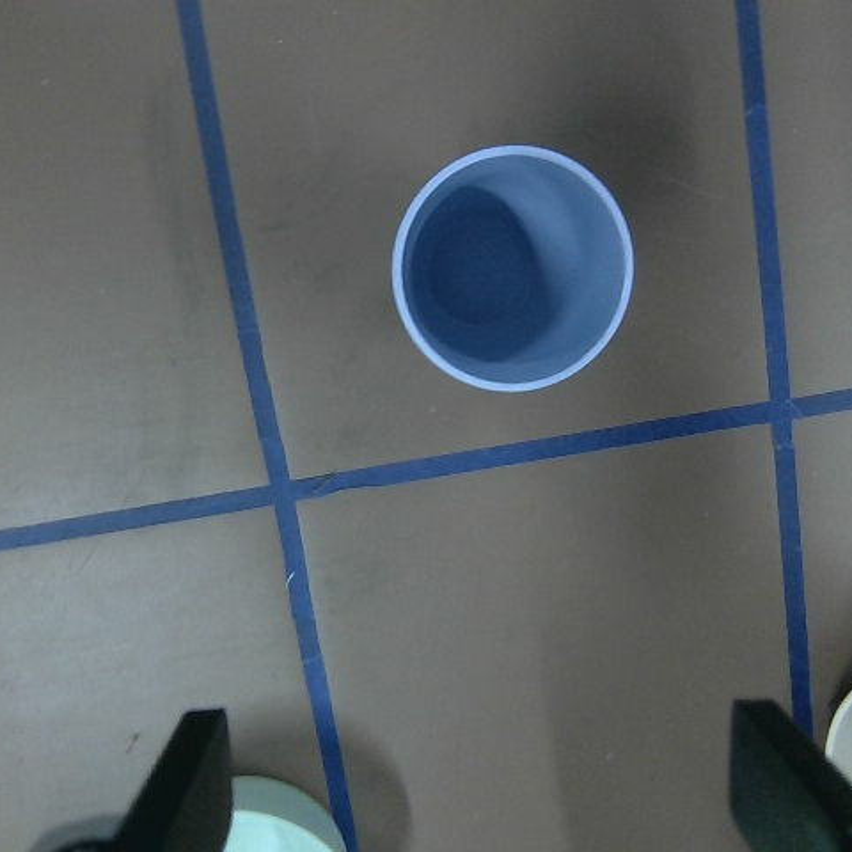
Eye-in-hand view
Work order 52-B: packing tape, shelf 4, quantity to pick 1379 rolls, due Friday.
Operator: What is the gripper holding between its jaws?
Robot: Nothing, it's empty
Operator: how far left or right do the fingers have to go to be in line with the cup near (513, 268)
[cm] Just the number. Count right as positive.
Robot: 3.2
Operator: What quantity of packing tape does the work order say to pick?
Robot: 1379 rolls
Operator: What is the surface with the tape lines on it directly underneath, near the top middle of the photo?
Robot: A blue cup
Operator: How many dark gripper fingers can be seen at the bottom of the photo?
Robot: There are two dark gripper fingers.
